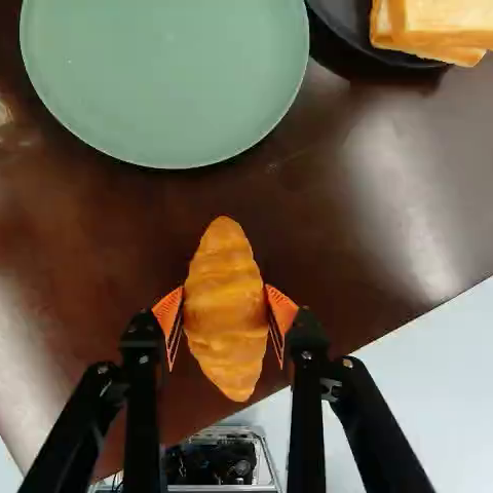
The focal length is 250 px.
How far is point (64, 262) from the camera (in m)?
0.224
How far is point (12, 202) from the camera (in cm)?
22.0
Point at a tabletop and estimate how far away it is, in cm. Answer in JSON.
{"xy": [66, 227], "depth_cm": 22.4}
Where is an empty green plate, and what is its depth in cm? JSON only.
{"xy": [164, 82], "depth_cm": 22.5}
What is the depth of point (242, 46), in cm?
23.1
